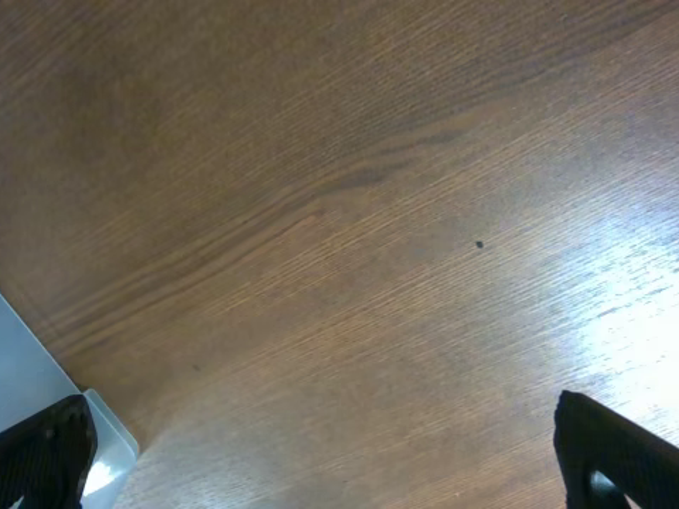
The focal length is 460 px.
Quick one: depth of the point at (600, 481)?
about 0.079 m

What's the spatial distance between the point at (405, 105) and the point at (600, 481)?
about 0.247 m

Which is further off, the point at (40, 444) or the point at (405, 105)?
the point at (405, 105)

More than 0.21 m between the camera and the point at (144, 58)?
yep

